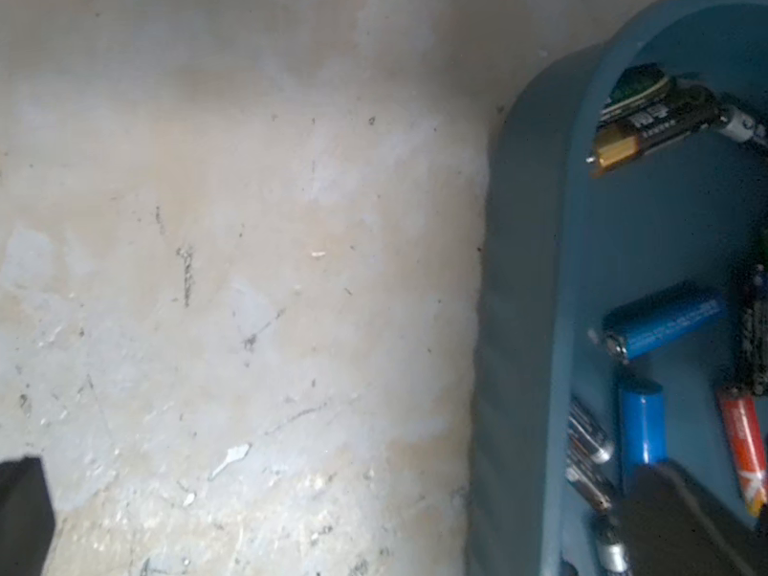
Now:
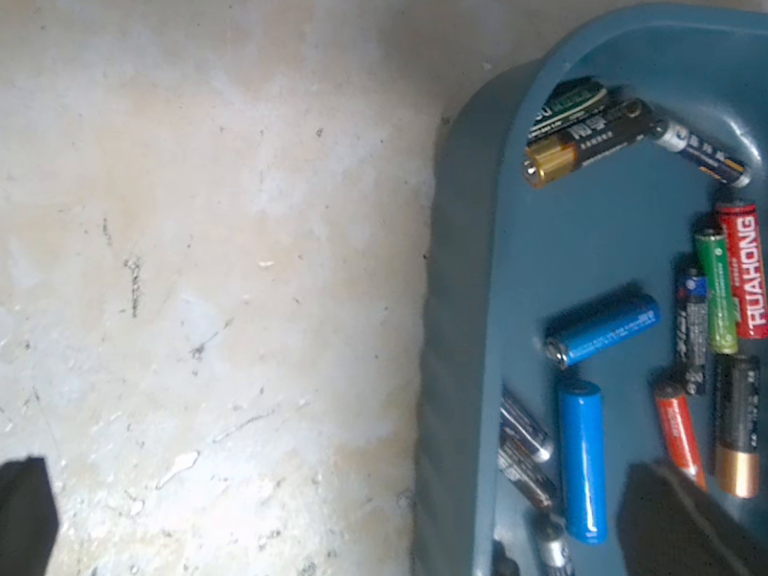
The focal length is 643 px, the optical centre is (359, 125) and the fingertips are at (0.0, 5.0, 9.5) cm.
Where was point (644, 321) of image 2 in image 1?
[707, 317]
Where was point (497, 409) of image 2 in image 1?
[565, 404]
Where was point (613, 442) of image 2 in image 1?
[675, 443]
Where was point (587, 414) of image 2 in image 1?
[649, 414]
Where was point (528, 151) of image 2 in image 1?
[595, 138]
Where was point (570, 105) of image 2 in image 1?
[630, 93]
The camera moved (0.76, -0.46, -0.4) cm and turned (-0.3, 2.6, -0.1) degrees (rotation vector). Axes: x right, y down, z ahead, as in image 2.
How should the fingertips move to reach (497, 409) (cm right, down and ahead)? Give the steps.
Match in image 1: (565, 404)
Lens distortion: small
With the camera's turn undone = (565, 404) rotated by (0.3, -2.6, 0.1) degrees = (532, 397)
Parallax in x = 532 - 497 = 35 px
Pixels from centre = 532 - 359 = 173 px
Depth = (focal length × move right - pixels from centre × move ahead) / parallax = (643 × 0.76 - 173 × (-0.4)) / 35 = (488.68 - (-69.2)) / 35 = 557.88 / 35 = 15.9 cm
Right of the camera ≈ 3.4 cm
Down from the camera ≈ 6.6 cm
Offset = (right, down, depth) - fingertips = (3.4, 6.6, 15.9) - (0.0, 5.0, 9.5) = (3.4, 1.6, 6.4) cm
Would closing now pinch that exact spot? no
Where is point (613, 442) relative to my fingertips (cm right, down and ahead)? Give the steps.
Match in image 1: (675, 443)
Lens distortion: small
With the camera's turn undone = (675, 443) rotated by (0.3, -2.6, 0.1) degrees = (638, 433)
Parallax in x = 638 - 613 = 25 px
Pixels from centre = 638 - 359 = 279 px
Depth = (focal length × move right - pixels from centre × move ahead) / parallax = (643 × 0.76 - 279 × (-0.4)) / 25 = (488.68 - (-111.6)) / 25 = 600.28 / 25 = 24.0 cm
Right of the camera ≈ 9.5 cm
Down from the camera ≈ 11.1 cm
Offset = (right, down, depth) - fingertips = (9.5, 11.1, 24.0) - (0.0, 5.0, 9.5) = (9.5, 6.1, 14.5) cm
Would closing now pinch that exact spot? no
